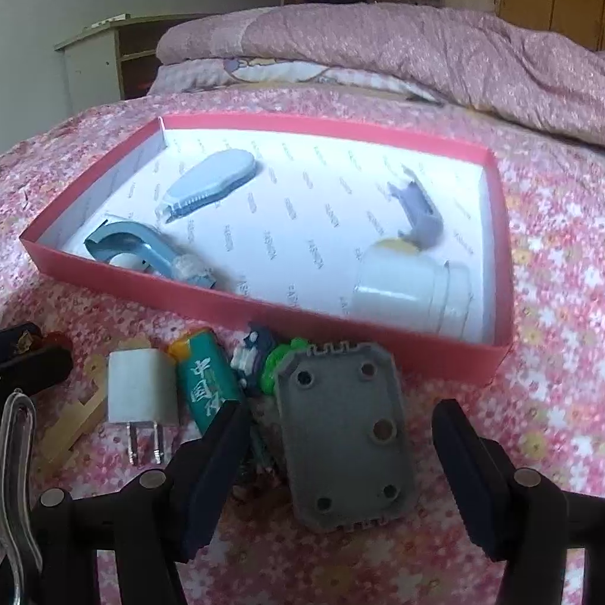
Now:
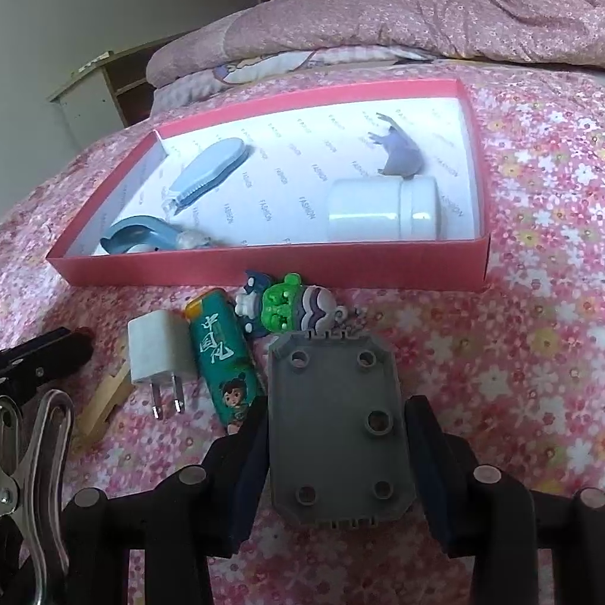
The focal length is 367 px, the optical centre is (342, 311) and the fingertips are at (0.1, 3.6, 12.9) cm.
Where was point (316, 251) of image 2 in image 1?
[329, 322]
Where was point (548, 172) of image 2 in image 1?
[557, 267]
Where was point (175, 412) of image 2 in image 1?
[152, 459]
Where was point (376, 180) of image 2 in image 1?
[409, 258]
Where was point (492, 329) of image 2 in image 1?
[489, 427]
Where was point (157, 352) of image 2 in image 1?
[141, 397]
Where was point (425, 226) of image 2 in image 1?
[453, 324]
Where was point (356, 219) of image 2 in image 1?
[382, 298]
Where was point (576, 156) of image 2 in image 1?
[587, 257]
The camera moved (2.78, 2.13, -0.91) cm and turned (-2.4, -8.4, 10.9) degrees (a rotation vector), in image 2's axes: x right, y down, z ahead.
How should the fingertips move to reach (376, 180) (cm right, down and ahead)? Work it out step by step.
Same point in image 1: (409, 258)
Lens distortion: small
Corrected for the turn = (409, 258) rotated by (2.4, 8.4, -10.9) degrees = (454, 222)
Shift in x = 454 − 376 = 78 px
Pixels from centre = 454 − 342 = 112 px
Depth = (focal length × move right − pixels from centre × move ahead) / shift = (367 × 2.78 − 112 × (-0.91)) / 78 = (1020.26 − (-101.92)) / 78 = 1122.18 / 78 = 14.4 cm
Right of the camera ≈ 1.4 cm
Down from the camera ≈ -5.4 cm
Offset = (right, down, depth) − fingertips = (1.4, -5.4, 14.4) − (0.1, 3.6, 12.9) = (1.3, -9.0, 1.5) cm
Would the fingertips close on that exact spot? no
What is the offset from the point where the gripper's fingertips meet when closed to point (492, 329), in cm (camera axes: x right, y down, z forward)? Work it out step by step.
Same point in image 1: (489, 427)
Lens distortion: too large to triangulate
Estimated depth ≈ 13.9 cm
Right of the camera ≈ 6.1 cm
Down from the camera ≈ 0.7 cm
Offset = (right, down, depth) − fingertips = (6.1, 0.7, 13.9) − (0.1, 3.6, 12.9) = (6.0, -2.9, 1.0) cm
Would the fingertips close on that exact spot? no
